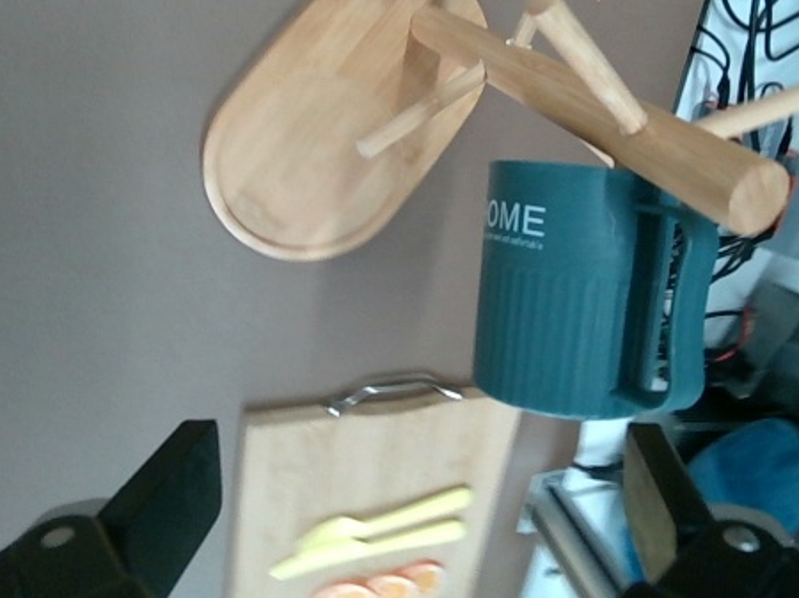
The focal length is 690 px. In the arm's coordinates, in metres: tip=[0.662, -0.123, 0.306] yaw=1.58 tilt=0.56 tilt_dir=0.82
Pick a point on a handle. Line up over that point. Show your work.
Handle: at (682, 336)
Going straight down, the gripper lands at: (237, 106)
Gap right in the picture ≈ 0.115 m
Gap up in the picture ≈ -0.027 m
Picture right, in the arm's axes = (cos(yaw), sin(yaw)) = (cos(1.58), sin(1.58)) = (-0.009, 1.000)
Picture up, in the arm's axes = (-sin(yaw), cos(yaw)) = (-1.000, -0.009)
Move = gap right × picture right + gap up × picture up = 0.115 × (-0.009, 1.000) + (-0.027) × (-1.000, -0.009) = (0.026, 0.115) m
Target = tip + move = (0.662, -0.123) + (0.026, 0.115) = (0.688, -0.008) m
Distance to move = √(0.026² + 0.115²) = 0.118 m
Lined up before moving (within 0.02 m)? 0.118 ≥ 0.02, so no
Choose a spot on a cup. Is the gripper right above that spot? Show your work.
Cup: at (595, 270)
Going straight down, the gripper lands at: (237, 106)
Gap right in the picture ≈ 0.095 m
Gap up in the picture ≈ -0.009 m
Picture right, in the arm's axes = (cos(yaw), sin(yaw)) = (cos(1.58), sin(1.58)) = (-0.009, 1.000)
Picture up, in the arm's axes = (-sin(yaw), cos(yaw)) = (-1.000, -0.009)
Move = gap right × picture right + gap up × picture up = 0.095 × (-0.009, 1.000) + (-0.009) × (-1.000, -0.009) = (0.008, 0.095) m
Target = tip + move = (0.662, -0.123) + (0.008, 0.095) = (0.670, -0.028) m
Distance to move = √(0.008² + 0.095²) = 0.095 m
Lined up (within 0.02 m)? 0.095 ≥ 0.02, so no
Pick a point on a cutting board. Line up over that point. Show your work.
Cutting board: at (311, 465)
Going straight down, the gripper lands at: (237, 106)
Gap right in the picture ≈ 0.007 m
Gap up in the picture ≈ -0.299 m
Picture right, in the arm's axes = (cos(yaw), sin(yaw)) = (cos(1.58), sin(1.58)) = (-0.009, 1.000)
Picture up, in the arm's axes = (-sin(yaw), cos(yaw)) = (-1.000, -0.009)
Move = gap right × picture right + gap up × picture up = 0.007 × (-0.009, 1.000) + (-0.299) × (-1.000, -0.009) = (0.299, 0.010) m
Target = tip + move = (0.662, -0.123) + (0.299, 0.010) = (0.961, -0.113) m
Distance to move = √(0.299² + 0.010²) = 0.299 m
Lined up before moving (within 0.02 m)? 0.299 ≥ 0.02, so no
